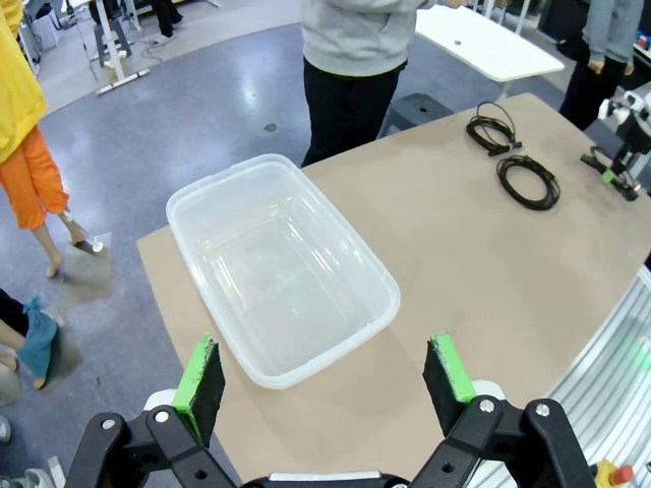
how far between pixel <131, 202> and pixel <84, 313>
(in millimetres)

It comes to 671 millimetres.

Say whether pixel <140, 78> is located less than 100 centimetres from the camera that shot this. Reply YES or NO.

NO

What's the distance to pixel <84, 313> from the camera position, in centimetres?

146.2 centimetres or so.

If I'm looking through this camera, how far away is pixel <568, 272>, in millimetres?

That's 602 millimetres.

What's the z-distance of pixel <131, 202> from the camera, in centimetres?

Around 183.1 centimetres.

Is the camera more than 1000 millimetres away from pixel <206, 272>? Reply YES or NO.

NO

